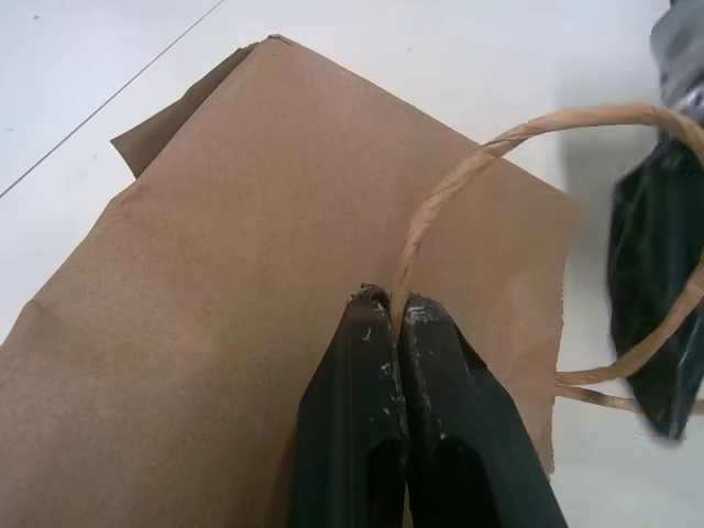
Point <50, 326> sits 8.5 cm from the camera.
The nearer to the camera, of point <187, 409> and point <325, 227>, is point <187, 409>.
The z-distance from the camera to point <169, 261> is 9.8 cm.
The distance from the camera to point <51, 389> comes out to 7.9 cm.
In this image, the depth of point <679, 385> is roughly 8.7 cm.
